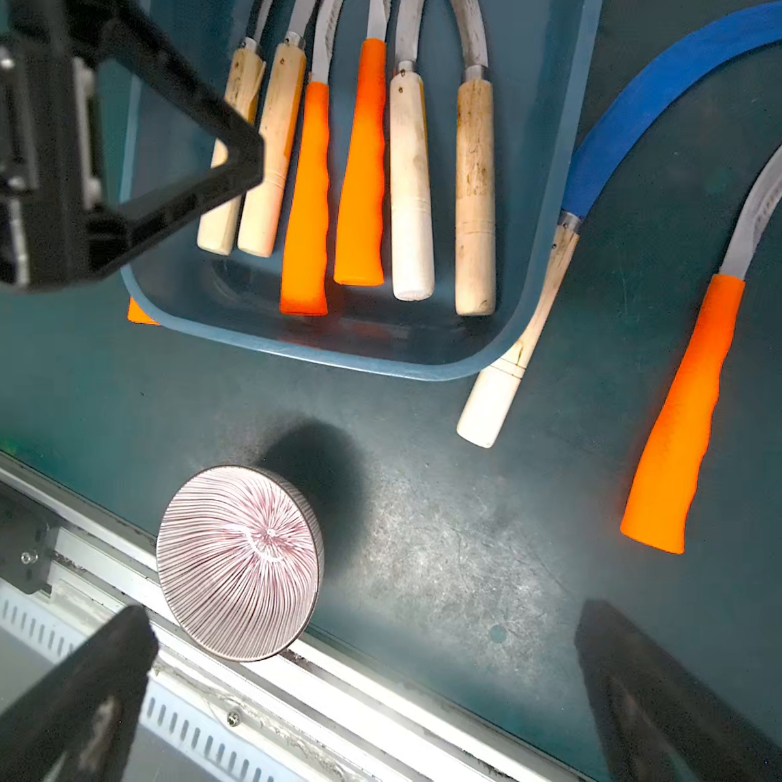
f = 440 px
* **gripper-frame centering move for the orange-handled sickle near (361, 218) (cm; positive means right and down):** [0.4, -5.1]
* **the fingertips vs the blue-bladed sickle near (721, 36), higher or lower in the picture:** lower
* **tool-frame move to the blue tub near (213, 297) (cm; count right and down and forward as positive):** [-10.0, -0.1, 24.0]
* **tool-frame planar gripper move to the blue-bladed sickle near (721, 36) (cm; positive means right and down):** [20.2, -14.1]
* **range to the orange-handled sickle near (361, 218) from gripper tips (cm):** 24.0
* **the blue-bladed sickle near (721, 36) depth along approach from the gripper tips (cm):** 23.5
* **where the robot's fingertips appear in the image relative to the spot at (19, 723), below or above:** above
